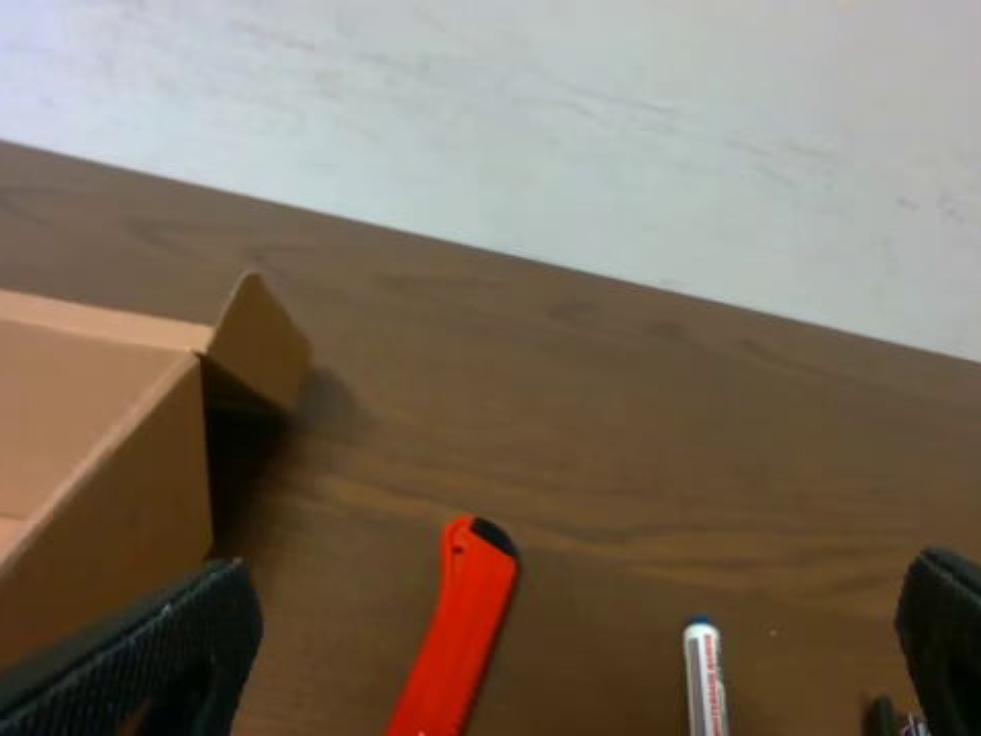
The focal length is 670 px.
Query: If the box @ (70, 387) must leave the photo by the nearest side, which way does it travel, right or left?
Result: left
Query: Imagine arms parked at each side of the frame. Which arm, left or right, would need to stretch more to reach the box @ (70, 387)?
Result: right
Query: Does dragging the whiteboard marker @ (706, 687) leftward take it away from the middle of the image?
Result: no
